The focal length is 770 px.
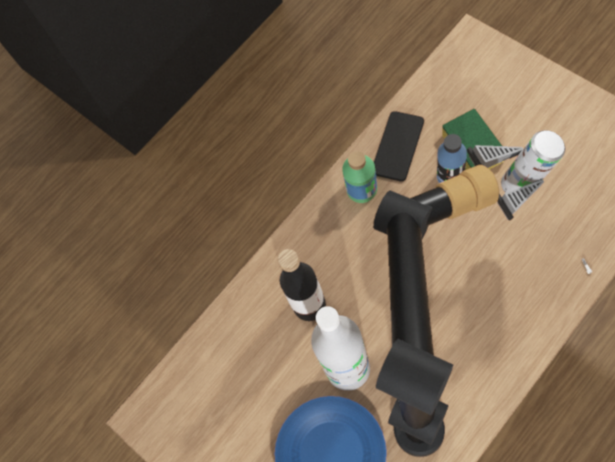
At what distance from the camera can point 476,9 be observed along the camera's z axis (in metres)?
2.421

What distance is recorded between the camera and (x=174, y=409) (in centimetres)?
133.1

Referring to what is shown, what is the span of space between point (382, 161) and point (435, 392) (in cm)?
69.3

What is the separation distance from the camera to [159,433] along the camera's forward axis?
1318mm

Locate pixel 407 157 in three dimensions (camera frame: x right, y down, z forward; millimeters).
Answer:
(187, -138, 1449)

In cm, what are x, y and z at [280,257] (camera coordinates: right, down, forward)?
(-4.1, 4.0, 116.3)

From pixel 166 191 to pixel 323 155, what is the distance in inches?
19.10

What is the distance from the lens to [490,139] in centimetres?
140.5

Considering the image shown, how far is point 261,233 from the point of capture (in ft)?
7.289

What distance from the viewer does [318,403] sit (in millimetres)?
1280

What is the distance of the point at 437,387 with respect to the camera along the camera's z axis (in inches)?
32.71

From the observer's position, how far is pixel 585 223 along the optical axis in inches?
53.43

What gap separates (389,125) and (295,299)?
42.9 cm

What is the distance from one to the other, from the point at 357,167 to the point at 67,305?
1221mm

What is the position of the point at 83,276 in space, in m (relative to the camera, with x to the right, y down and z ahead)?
(-0.653, 0.133, 2.249)

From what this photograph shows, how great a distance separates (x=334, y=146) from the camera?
2300 millimetres

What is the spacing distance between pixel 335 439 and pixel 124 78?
1287 millimetres

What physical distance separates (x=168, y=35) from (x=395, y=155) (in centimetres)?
100.4
